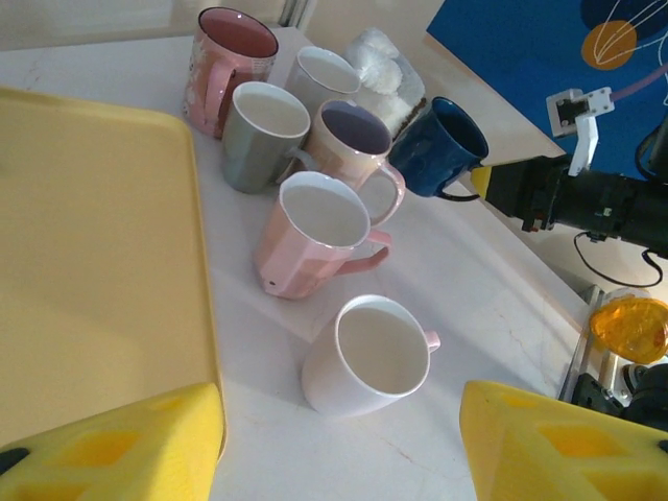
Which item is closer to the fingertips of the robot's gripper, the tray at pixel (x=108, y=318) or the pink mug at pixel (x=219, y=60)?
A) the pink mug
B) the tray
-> B) the tray
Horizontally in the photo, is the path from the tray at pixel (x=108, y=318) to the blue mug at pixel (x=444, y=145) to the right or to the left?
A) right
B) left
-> A) right
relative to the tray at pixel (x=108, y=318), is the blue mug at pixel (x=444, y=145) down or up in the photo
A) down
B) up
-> B) up
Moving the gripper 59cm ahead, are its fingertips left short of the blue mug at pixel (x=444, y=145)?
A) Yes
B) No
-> B) No
